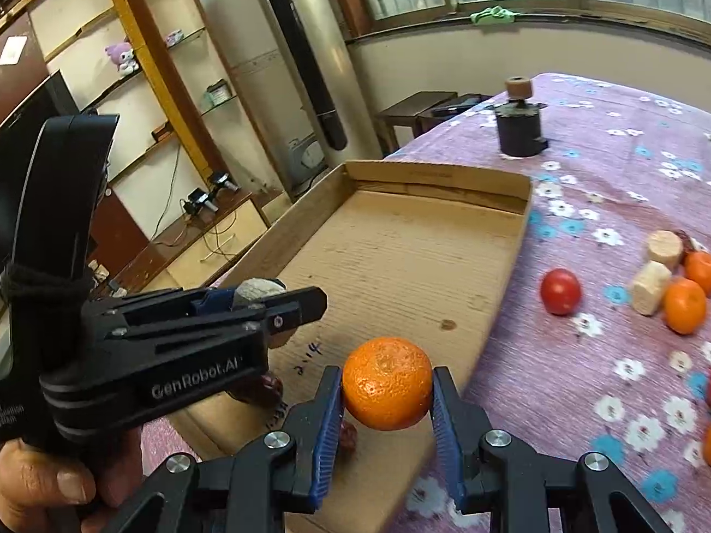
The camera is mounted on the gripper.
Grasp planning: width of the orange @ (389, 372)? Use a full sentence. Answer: The physical width of the orange @ (389, 372) comes out to 2.9 cm.
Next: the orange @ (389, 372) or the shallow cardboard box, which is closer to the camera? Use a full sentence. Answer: Of the orange @ (389, 372) and the shallow cardboard box, the camera is closer to the orange.
